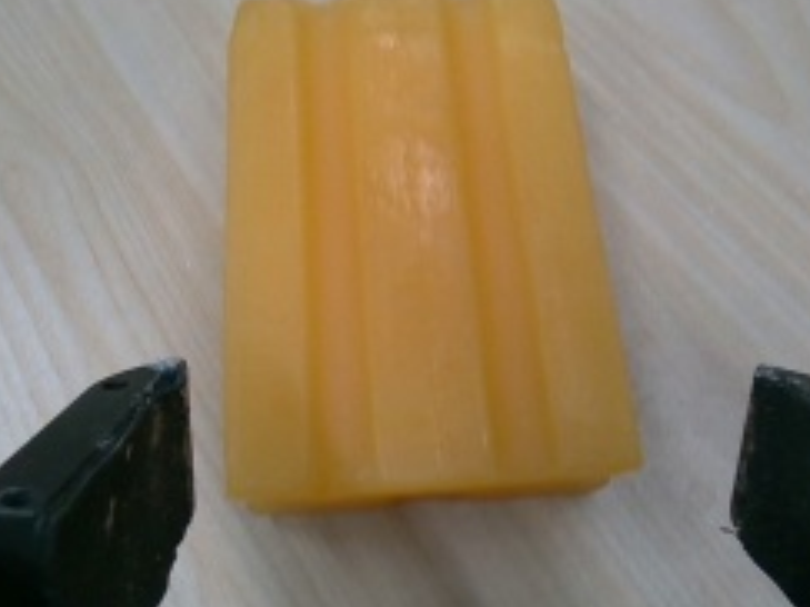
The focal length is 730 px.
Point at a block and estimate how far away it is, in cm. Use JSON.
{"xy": [421, 248], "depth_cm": 13.6}
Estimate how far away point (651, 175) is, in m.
0.171
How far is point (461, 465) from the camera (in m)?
0.126
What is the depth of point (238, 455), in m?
0.126
